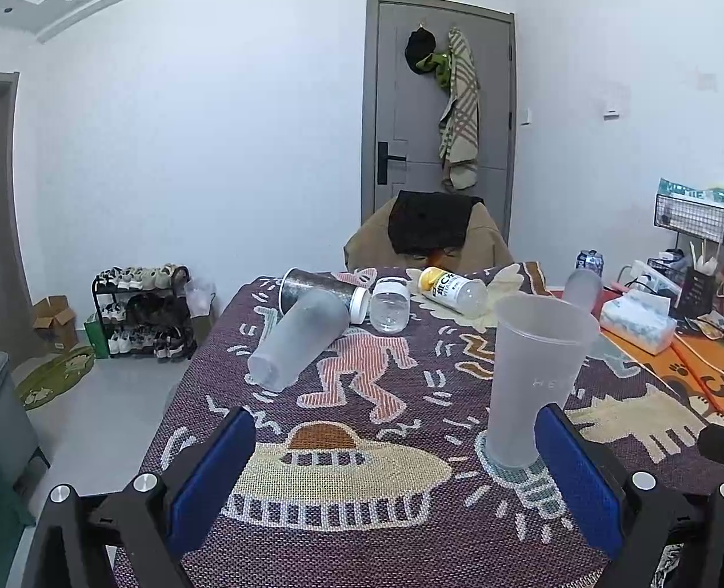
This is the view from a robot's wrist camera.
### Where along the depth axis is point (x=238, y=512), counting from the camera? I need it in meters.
0.239 meters.

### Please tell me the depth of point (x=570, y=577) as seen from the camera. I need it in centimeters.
16.1 centimeters.

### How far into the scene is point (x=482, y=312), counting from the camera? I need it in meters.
0.611 meters.

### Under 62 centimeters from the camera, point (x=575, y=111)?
No.

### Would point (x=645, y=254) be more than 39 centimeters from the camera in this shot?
Yes.

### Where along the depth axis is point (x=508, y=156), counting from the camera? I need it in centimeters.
184.9 centimeters.

